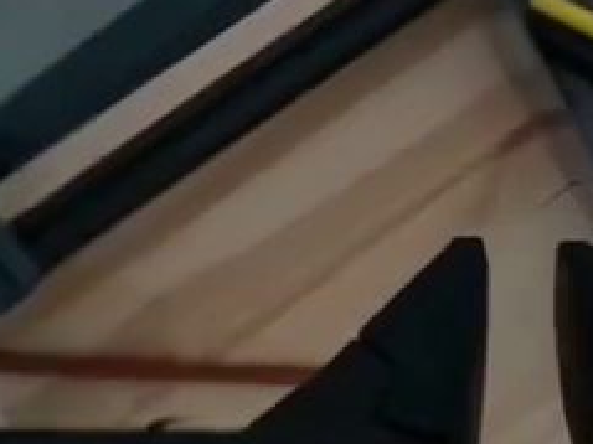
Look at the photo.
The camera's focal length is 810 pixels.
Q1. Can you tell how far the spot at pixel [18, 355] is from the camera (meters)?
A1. Around 0.342 meters.

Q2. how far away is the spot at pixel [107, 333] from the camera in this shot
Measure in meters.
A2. Around 0.336 meters.

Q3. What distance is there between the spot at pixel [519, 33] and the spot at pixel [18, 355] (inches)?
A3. Around 9.2 inches.

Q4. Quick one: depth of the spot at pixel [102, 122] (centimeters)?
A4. Around 33.1 centimeters.

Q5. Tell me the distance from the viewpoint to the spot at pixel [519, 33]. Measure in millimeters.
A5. Around 315 millimeters.

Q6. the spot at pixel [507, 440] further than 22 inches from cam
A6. Nope.

